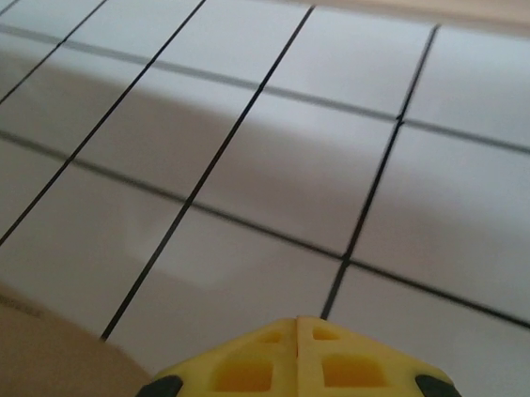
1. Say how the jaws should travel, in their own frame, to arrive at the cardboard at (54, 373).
Left 11.7 centimetres; down 8.3 centimetres; forward 5.5 centimetres.
